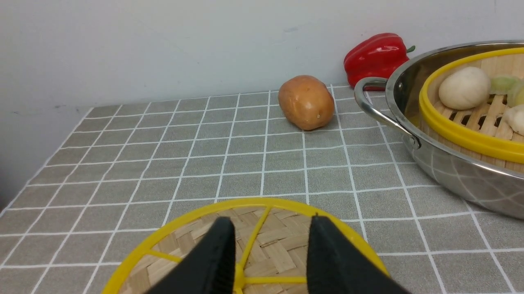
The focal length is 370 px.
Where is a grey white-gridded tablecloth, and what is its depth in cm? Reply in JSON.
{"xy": [163, 163], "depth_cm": 44.3}
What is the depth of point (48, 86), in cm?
60.3
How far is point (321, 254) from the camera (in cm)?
9.7
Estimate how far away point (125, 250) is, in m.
0.333
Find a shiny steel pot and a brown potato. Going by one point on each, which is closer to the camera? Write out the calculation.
Shiny steel pot: at (458, 175), depth ≈ 29.2 cm
Brown potato: at (306, 101), depth ≈ 43.1 cm
Comparison: 29.2 < 43.1
Answer: shiny steel pot
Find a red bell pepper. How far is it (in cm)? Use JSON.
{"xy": [374, 55], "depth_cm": 48.5}
